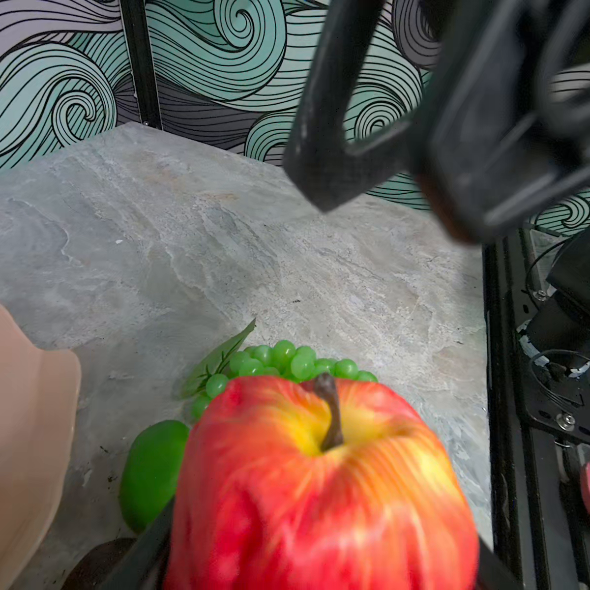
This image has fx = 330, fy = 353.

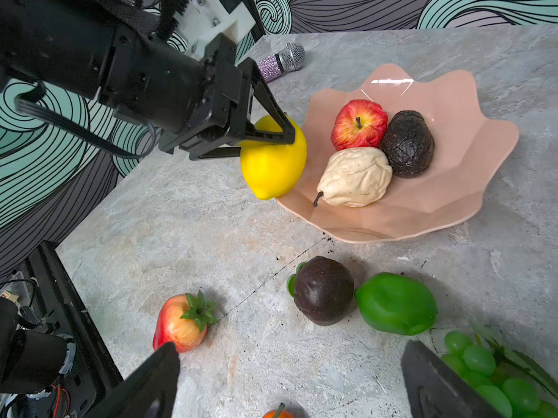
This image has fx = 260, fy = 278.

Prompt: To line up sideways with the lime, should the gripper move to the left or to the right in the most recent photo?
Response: right

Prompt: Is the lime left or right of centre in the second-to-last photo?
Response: left

